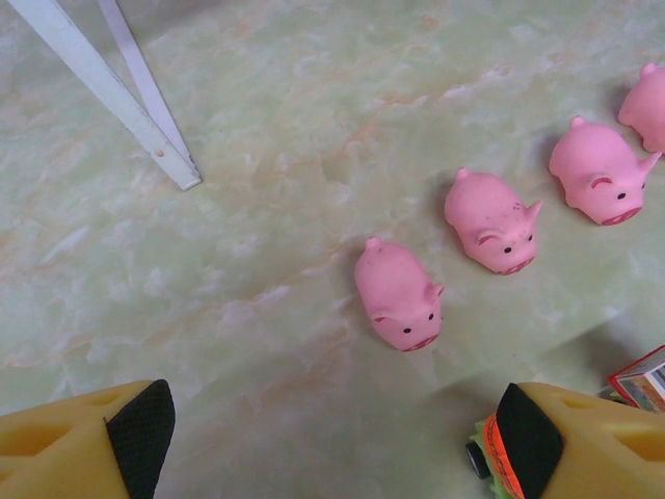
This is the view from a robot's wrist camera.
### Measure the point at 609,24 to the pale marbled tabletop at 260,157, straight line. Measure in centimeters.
21.7 cm

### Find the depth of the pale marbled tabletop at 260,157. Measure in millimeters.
230 mm

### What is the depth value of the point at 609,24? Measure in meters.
0.235 m

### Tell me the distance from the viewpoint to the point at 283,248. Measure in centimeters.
20.7 cm

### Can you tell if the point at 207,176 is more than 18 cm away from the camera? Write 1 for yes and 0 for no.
1

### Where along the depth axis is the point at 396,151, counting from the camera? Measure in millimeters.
220 mm

